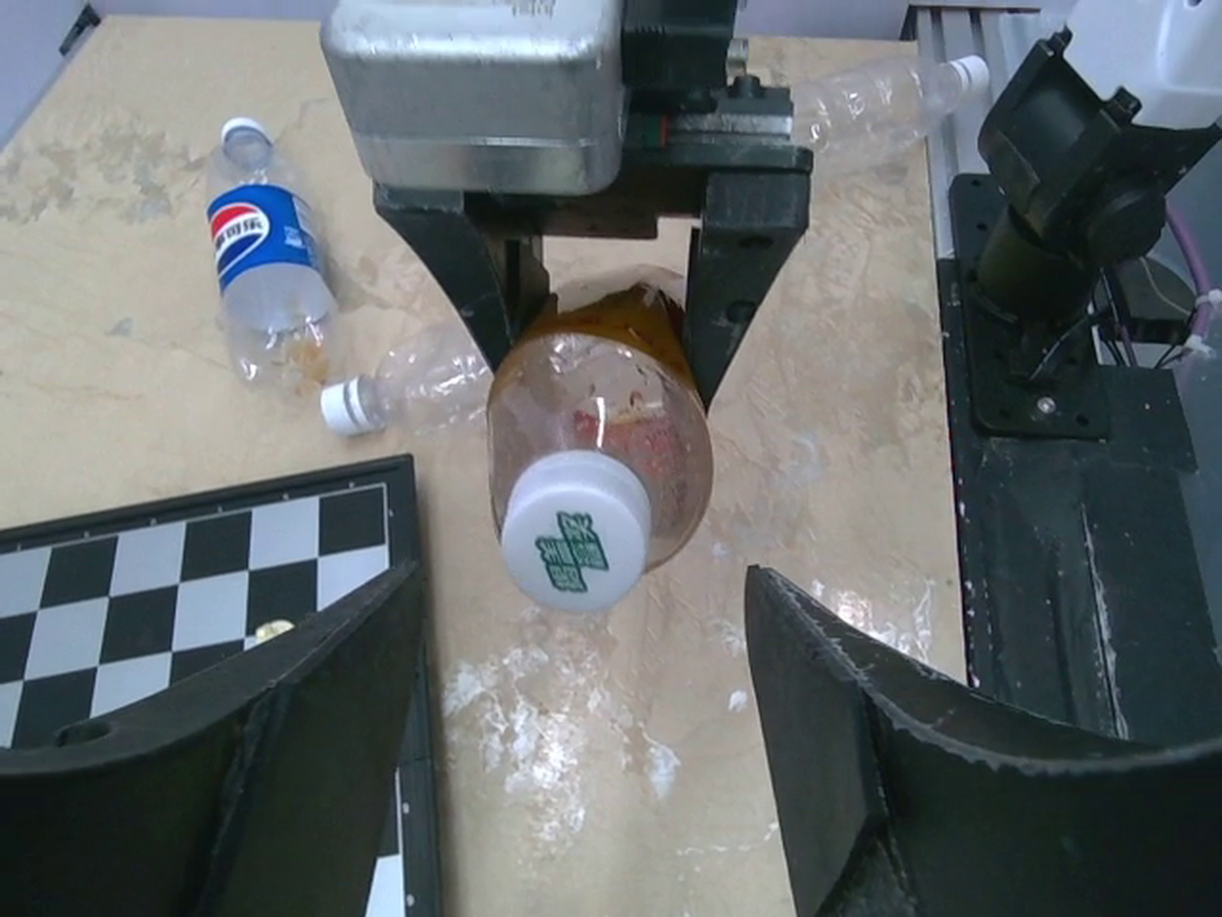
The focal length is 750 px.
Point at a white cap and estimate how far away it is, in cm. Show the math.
Position in the image: (575, 533)
Edges: (566, 610), (586, 451)
Size in the image = sqrt((586 - 566)**2 + (610 - 451)**2) = 160 px
Physical size ~ 3.3 cm
Distance from the camera = focal length * physical size / size in the image = 750 * 3.3 / 160 = 15.5 cm
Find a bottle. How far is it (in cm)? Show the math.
Position in the image: (277, 304)
Edges: (216, 263), (318, 248)
Size in the image = sqrt((318 - 216)**2 + (263 - 248)**2) = 103 px
Physical size ~ 5.8 cm
Distance from the camera = focal length * physical size / size in the image = 750 * 5.8 / 103 = 42.2 cm
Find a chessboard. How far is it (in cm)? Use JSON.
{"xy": [125, 600], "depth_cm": 37.0}
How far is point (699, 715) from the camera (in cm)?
35.1
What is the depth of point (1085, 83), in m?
0.32
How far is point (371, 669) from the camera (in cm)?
11.5
